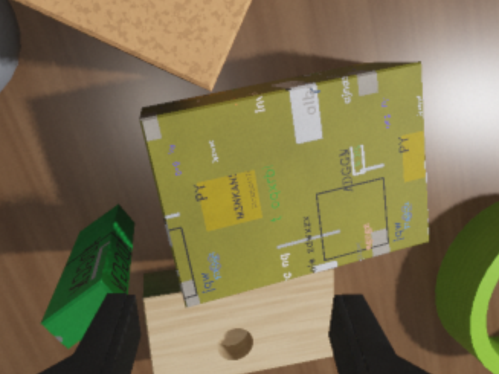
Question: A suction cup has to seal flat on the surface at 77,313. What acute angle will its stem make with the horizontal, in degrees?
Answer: 89

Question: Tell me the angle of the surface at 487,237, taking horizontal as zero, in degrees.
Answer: 90

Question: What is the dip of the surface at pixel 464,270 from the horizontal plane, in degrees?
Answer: 90

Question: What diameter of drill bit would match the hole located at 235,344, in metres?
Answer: 0.016

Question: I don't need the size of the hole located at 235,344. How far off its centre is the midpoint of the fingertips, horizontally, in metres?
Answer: 0.053

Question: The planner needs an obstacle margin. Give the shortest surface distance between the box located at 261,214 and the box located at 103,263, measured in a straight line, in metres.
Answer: 0.014

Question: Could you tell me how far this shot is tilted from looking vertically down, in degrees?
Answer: 22

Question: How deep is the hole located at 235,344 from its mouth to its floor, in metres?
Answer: 0.010

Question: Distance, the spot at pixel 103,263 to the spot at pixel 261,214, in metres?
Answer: 0.053

